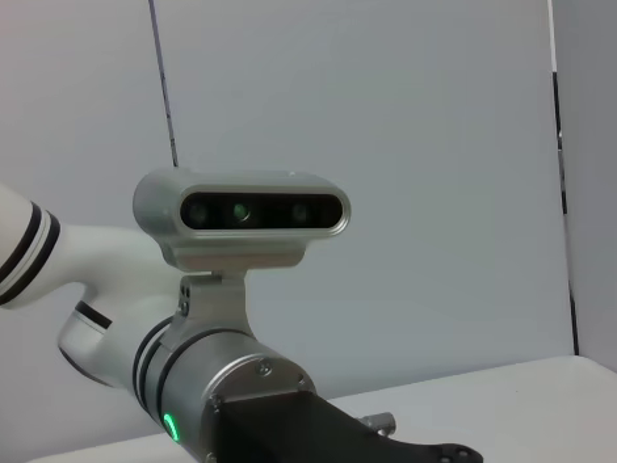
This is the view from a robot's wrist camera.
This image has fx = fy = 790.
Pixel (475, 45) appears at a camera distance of 0.820 meters.
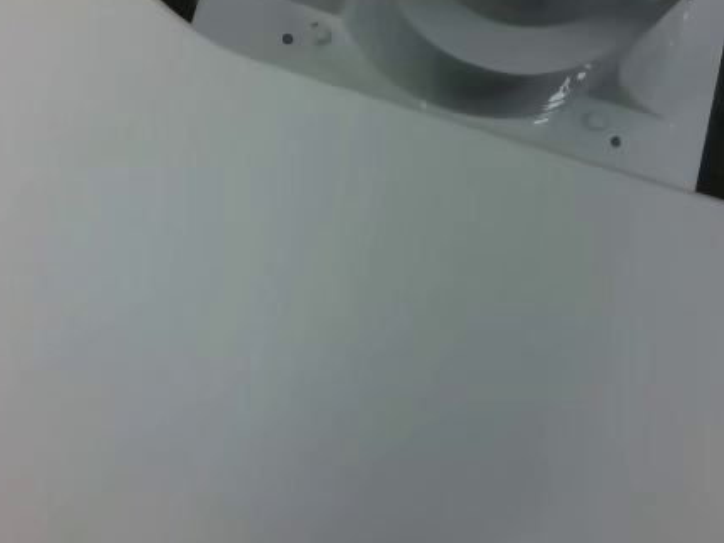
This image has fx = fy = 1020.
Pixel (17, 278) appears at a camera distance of 0.196 meters.
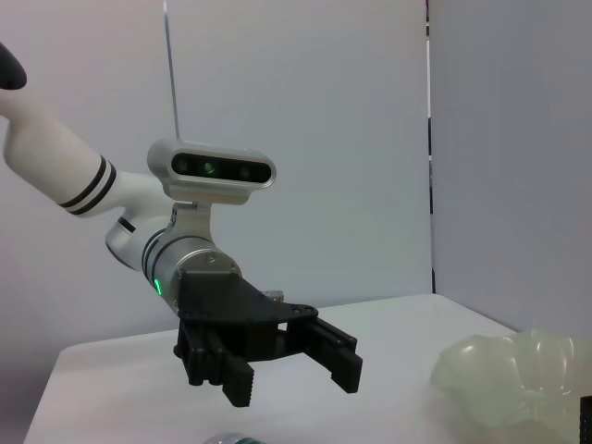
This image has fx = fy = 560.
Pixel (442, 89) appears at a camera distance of 0.876 meters.
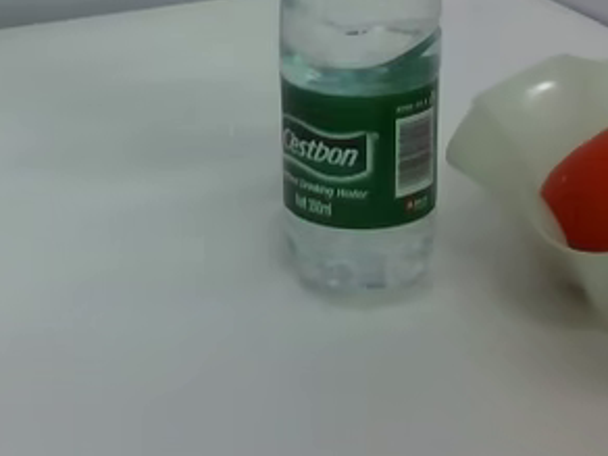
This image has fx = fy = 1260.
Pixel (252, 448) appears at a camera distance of 0.418 meters.
